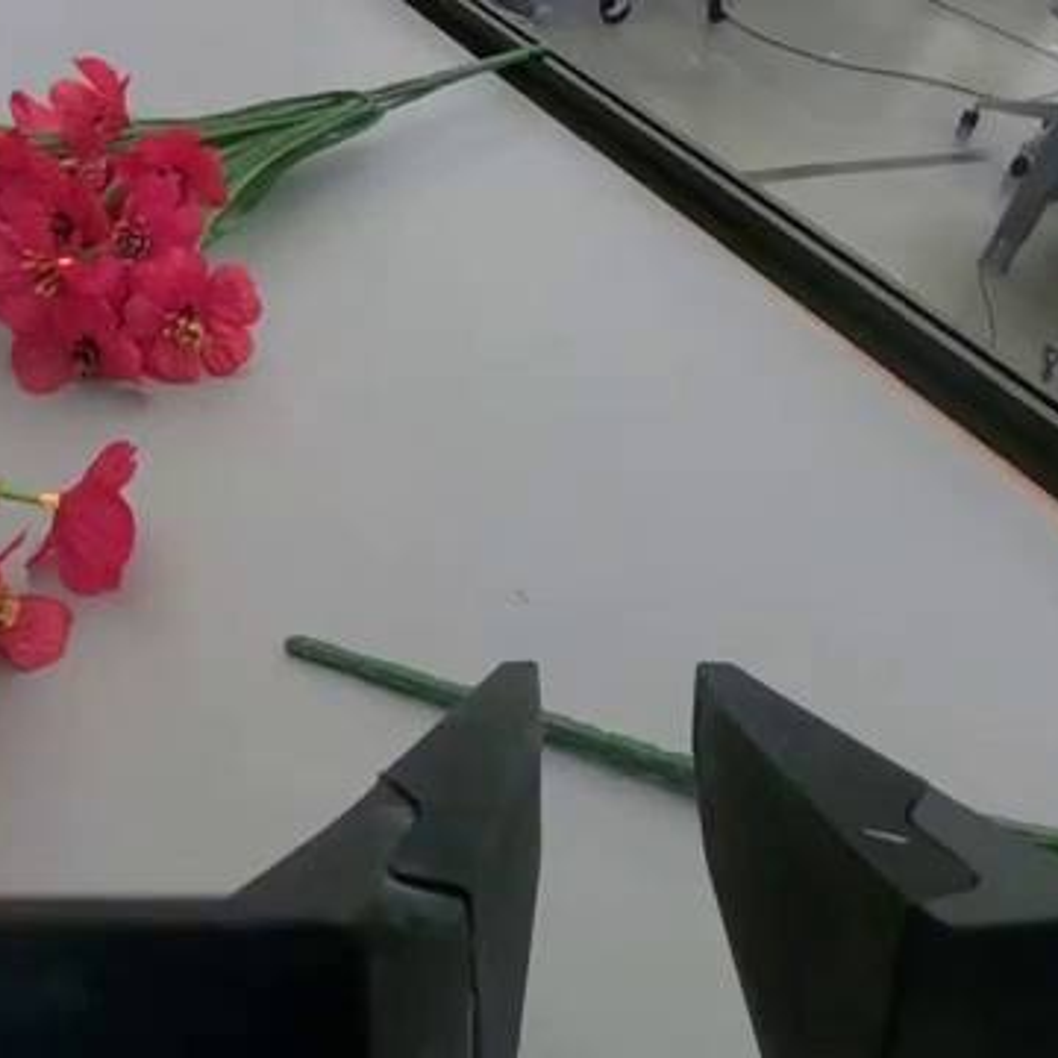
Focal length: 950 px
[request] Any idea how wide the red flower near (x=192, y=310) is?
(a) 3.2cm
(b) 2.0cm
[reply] (a)
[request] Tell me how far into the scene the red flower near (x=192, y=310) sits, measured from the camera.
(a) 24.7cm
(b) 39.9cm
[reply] (a)
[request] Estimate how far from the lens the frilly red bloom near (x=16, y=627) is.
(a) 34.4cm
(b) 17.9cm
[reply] (b)
